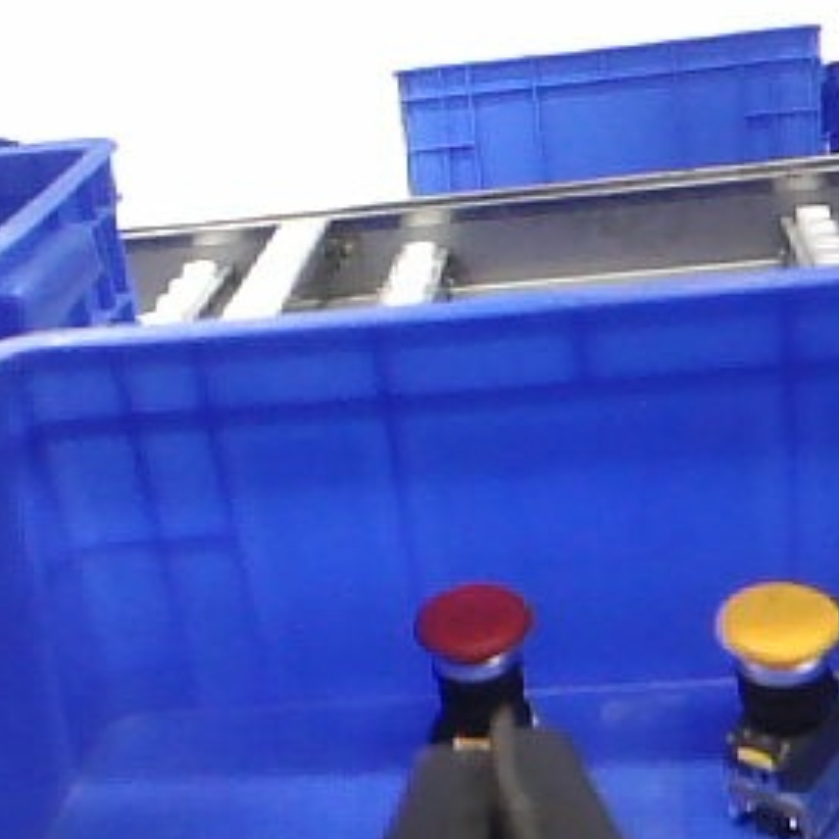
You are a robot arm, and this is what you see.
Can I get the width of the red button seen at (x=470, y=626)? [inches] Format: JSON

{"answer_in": 1.4}

